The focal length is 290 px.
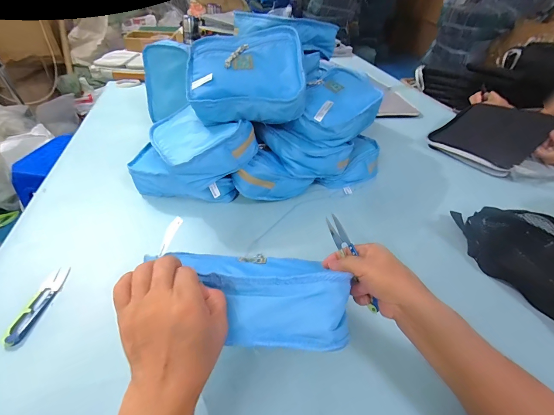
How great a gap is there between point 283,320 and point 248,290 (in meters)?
0.04

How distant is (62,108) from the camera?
6.631 feet

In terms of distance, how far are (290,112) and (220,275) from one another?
364mm

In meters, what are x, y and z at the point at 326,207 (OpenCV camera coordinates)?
(0.103, 0.000, 0.597)

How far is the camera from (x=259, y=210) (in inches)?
23.14

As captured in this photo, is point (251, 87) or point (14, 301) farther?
point (251, 87)

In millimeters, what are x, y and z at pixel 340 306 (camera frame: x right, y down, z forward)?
(61, 95, 274)

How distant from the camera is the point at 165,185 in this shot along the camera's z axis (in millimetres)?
568

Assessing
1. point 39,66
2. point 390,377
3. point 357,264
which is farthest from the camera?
point 39,66

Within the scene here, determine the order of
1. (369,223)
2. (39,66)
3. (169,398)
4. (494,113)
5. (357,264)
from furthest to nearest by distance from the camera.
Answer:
(39,66) → (494,113) → (369,223) → (357,264) → (169,398)

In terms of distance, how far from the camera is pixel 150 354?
0.20 metres

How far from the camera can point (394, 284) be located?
11.34 inches

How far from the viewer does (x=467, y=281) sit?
1.543 feet

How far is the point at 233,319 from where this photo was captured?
263 mm

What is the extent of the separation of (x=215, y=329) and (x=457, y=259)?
460 mm

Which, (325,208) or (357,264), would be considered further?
(325,208)

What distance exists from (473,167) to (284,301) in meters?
0.69

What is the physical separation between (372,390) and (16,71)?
95.44 inches

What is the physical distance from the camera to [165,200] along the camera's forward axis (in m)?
0.60

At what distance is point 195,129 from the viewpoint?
1.839ft

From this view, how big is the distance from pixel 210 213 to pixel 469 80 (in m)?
1.04

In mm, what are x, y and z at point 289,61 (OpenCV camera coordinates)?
(23, -267, 526)
